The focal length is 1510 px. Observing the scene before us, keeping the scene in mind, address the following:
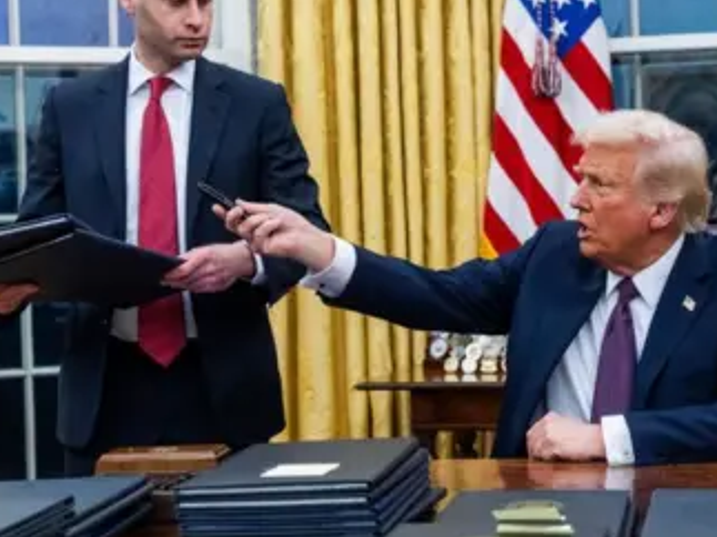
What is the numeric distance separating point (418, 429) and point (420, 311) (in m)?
1.22

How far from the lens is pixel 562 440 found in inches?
82.4

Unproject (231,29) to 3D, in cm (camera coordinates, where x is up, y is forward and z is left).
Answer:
(67, 427, 35)

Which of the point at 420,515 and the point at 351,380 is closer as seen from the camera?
the point at 420,515

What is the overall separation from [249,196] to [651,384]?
781mm

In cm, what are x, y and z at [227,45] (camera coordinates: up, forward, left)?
(62, 427, 37)

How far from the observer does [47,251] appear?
2046mm

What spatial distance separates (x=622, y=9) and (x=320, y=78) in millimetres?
950

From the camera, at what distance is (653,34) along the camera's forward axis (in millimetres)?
4337

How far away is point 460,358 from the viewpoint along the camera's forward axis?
3.82 meters

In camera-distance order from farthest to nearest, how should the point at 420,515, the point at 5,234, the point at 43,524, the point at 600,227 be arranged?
the point at 600,227
the point at 5,234
the point at 420,515
the point at 43,524

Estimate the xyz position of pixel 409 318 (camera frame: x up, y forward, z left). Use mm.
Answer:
(-82, 2478, -84)

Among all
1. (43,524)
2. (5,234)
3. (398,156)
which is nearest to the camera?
(43,524)

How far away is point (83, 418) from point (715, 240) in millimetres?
1070

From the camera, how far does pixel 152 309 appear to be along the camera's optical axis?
250cm

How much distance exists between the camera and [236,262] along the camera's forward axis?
2.33 meters

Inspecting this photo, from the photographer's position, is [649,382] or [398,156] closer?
[649,382]

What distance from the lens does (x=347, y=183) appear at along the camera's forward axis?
4019 millimetres

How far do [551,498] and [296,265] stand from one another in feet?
2.97

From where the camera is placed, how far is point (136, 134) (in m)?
2.60

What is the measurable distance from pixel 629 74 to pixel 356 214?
95cm

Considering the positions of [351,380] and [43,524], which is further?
[351,380]

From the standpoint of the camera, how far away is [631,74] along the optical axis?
14.3 ft
